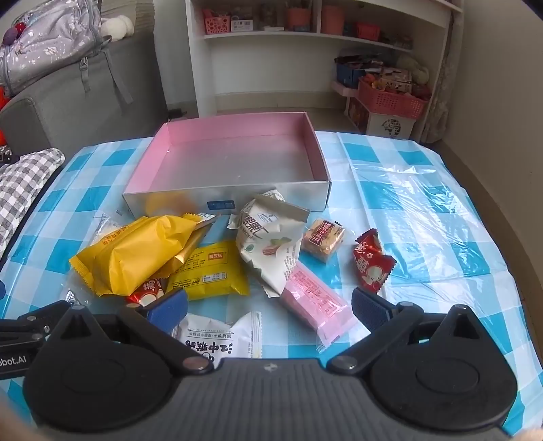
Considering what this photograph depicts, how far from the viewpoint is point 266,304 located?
230 mm

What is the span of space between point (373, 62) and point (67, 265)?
1257 millimetres

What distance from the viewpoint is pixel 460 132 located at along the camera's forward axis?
0.785 m

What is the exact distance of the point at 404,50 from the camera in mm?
823

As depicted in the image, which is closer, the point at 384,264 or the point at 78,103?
the point at 384,264

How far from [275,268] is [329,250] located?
0.072 meters

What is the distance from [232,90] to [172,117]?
0.347 metres

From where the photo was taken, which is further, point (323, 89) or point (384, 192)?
point (323, 89)

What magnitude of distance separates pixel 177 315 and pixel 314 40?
132.8 centimetres

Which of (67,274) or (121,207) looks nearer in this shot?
(67,274)

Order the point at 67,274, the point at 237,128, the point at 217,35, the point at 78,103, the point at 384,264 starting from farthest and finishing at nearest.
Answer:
the point at 217,35 → the point at 78,103 → the point at 237,128 → the point at 67,274 → the point at 384,264

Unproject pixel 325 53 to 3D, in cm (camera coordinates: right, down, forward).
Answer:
(28.4, -89.8, 102.7)

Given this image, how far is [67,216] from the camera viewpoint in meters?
0.310

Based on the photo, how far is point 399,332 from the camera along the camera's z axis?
0.068 m

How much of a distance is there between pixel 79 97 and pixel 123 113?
24.7 cm

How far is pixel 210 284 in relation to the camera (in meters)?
0.216

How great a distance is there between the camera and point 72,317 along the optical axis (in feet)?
0.213

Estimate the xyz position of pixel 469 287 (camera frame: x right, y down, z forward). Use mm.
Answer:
(240, 68, 227)

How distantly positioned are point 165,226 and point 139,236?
0.088 ft

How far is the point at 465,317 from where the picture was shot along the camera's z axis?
2.65 inches

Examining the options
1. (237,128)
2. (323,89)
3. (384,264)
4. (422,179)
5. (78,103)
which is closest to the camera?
(384,264)

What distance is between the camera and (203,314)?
0.727 feet

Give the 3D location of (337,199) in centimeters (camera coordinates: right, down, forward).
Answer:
(8.9, -4.1, 32.0)
